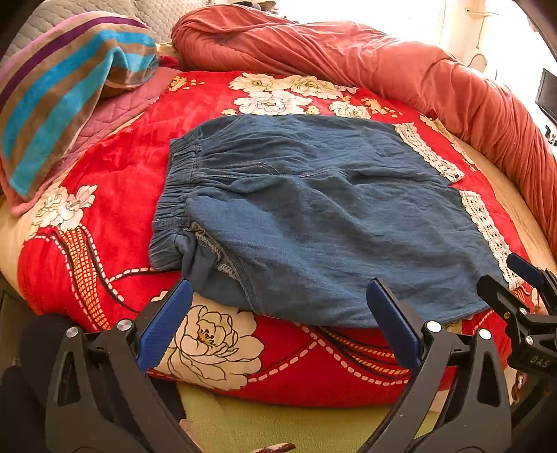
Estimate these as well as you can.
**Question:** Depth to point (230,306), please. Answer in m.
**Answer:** 0.153 m

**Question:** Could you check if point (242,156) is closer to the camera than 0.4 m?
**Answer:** yes

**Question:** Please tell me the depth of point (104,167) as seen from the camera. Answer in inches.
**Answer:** 10.2 in

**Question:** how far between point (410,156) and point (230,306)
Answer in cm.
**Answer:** 40.1 cm

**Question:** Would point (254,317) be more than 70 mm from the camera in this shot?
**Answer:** yes

